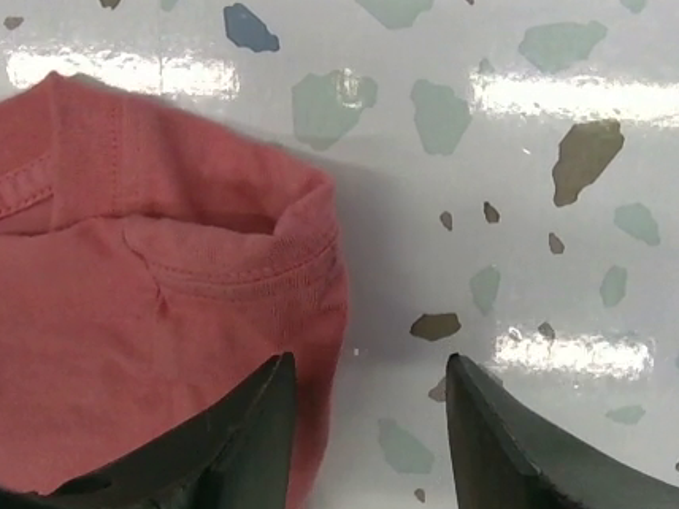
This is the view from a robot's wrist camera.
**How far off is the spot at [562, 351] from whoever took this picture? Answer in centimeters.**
17.3

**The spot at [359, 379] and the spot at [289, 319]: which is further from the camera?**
spot at [359, 379]

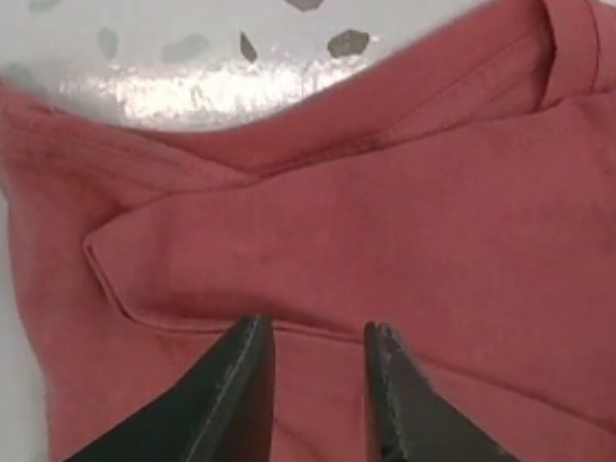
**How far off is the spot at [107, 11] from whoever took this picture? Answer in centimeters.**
23.9

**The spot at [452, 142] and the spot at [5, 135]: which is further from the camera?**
spot at [452, 142]

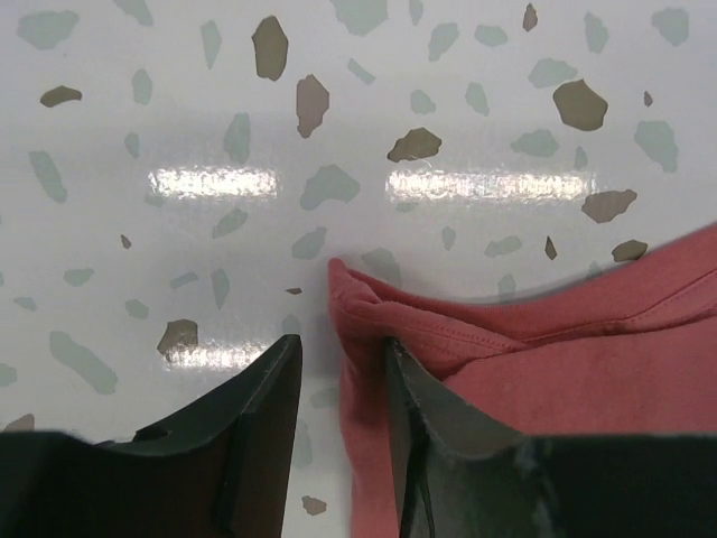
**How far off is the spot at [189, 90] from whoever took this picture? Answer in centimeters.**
15.2

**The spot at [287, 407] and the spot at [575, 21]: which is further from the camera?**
spot at [575, 21]

